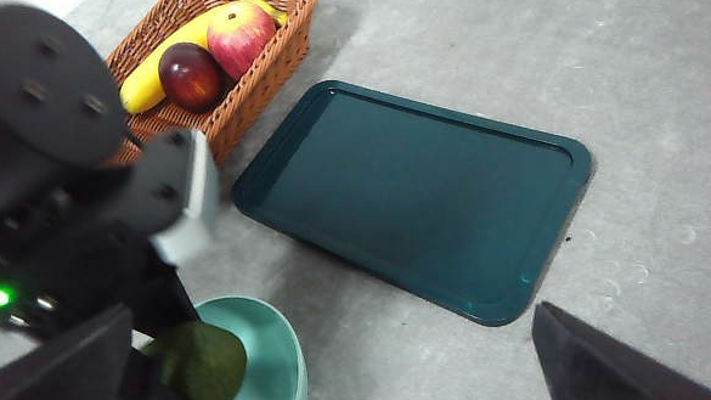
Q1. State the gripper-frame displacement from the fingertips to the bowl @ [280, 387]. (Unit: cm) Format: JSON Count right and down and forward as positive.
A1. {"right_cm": -3.5, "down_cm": 18.1, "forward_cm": 18.7}

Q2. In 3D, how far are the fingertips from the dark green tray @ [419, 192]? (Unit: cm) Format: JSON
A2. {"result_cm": 32.3}

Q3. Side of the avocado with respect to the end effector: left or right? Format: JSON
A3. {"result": "left"}

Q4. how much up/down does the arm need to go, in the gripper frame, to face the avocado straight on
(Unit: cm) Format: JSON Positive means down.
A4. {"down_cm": 10.5}

